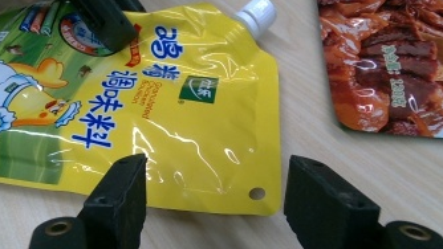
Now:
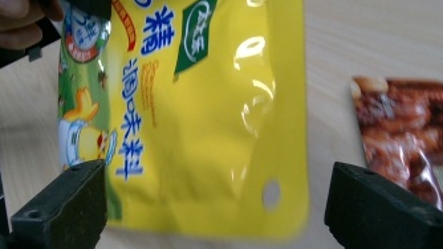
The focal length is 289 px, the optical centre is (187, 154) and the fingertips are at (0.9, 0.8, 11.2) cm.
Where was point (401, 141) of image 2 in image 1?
[355, 21]
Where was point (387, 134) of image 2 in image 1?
[344, 16]
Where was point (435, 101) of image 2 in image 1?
out of view
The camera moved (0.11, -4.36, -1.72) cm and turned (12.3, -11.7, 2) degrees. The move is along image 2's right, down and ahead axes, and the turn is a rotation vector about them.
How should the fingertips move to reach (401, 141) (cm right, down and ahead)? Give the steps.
Same point in image 1: (355, 21)
Lens distortion: small
With the camera's turn undone = (355, 21) rotated by (-12.3, 11.7, -2) degrees = (423, 70)
Shift in y = 70 - 141 = -71 px
Pixels from centre = 70 - 154 = -84 px
Depth = (focal length * move down - pixels from centre * move ahead) / shift = (289 * (-4.36) - (-84) * (-1.72)) / (-71) = (-1260.04 - 144.48) / (-71) = -1404.52 / (-71) = 19.8 cm
Right of the camera ~ 14.9 cm
Down from the camera ~ -0.9 cm
From the fingertips = (right, down, depth) - fingertips = (14.9, -0.9, 19.8) - (0.9, 0.8, 11.2) = (14.0, -1.7, 8.6) cm
Is that point where the fingertips would close? no
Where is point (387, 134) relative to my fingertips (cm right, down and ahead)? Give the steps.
Same point in image 1: (344, 16)
Lens distortion: small
With the camera's turn undone = (344, 16) rotated by (-12.3, 11.7, -2) degrees = (409, 66)
Shift in y = 66 - 134 = -68 px
Pixels from centre = 66 - 154 = -88 px
Depth = (focal length * move down - pixels from centre * move ahead) / shift = (289 * (-4.36) - (-88) * (-1.72)) / (-68) = (-1260.04 - 151.36) / (-68) = -1411.4 / (-68) = 20.8 cm
Right of the camera ~ 14.6 cm
Down from the camera ~ -1.5 cm
From the fingertips = (right, down, depth) - fingertips = (14.6, -1.5, 20.8) - (0.9, 0.8, 11.2) = (13.7, -2.3, 9.6) cm
Is that point where the fingertips would close? no
